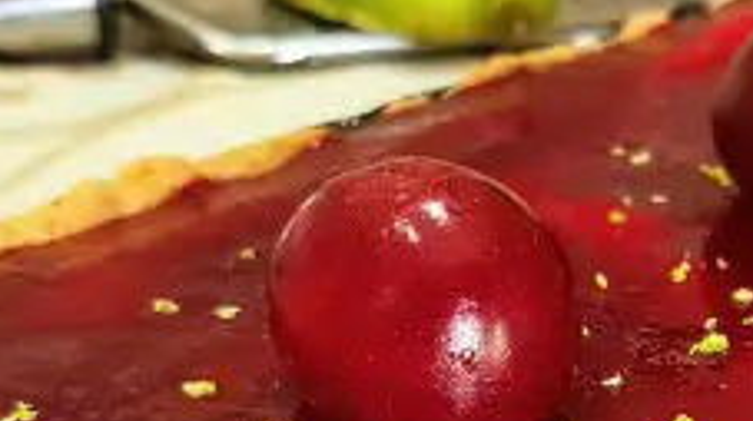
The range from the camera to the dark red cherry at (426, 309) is 8 in.
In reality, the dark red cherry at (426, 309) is 1 in wide.
